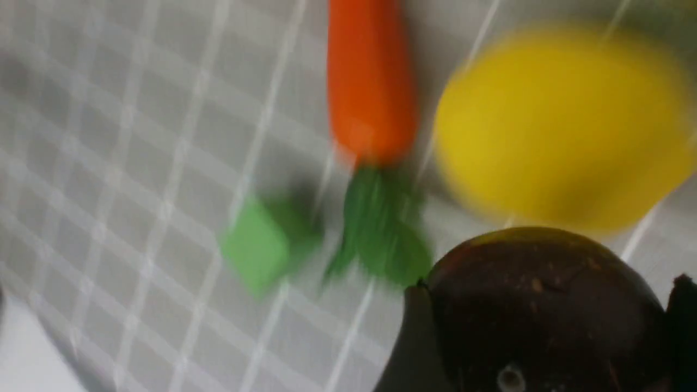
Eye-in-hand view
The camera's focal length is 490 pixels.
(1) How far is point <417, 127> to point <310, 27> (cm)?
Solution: 8.8
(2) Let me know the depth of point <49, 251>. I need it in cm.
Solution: 40.2
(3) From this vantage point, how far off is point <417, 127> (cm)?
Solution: 26.0
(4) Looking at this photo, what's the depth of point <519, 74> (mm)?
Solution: 201
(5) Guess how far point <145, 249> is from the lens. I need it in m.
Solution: 0.353
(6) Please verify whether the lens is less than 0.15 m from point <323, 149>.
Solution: No.
